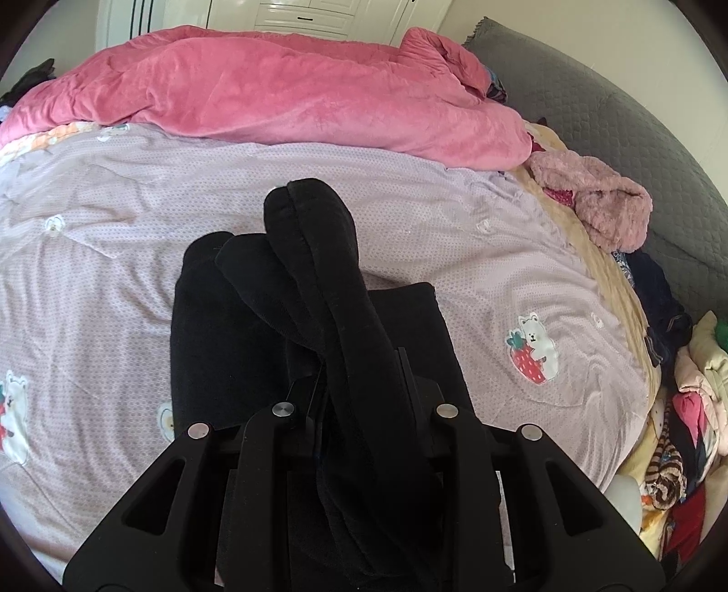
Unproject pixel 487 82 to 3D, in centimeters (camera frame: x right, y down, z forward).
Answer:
(51.0, -86.0, 83.9)

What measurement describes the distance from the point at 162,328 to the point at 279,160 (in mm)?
244

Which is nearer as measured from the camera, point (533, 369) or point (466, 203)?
point (533, 369)

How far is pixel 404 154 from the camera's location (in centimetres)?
40.4

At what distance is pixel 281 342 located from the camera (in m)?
0.168

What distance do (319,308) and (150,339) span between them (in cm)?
18.3

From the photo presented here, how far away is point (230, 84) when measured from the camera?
288 millimetres

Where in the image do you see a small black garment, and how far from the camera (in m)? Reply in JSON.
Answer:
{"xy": [214, 342], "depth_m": 0.144}

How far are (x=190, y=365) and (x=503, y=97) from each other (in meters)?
1.645

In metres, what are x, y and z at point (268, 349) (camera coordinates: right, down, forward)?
(-0.058, 0.036, 0.162)

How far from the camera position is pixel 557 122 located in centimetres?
93.9

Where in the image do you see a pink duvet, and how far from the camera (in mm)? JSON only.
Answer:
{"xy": [273, 91], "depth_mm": 295}

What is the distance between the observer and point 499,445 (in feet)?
0.212

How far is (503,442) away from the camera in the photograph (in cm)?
6.6

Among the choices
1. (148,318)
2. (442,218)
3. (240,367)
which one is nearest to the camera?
(240,367)

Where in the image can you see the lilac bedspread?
(114,219)

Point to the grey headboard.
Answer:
(637, 128)

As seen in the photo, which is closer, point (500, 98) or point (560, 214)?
point (560, 214)

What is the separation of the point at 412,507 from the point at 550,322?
365mm

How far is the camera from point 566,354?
0.303 meters

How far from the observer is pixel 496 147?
19.28 inches

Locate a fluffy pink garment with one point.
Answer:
[601, 205]
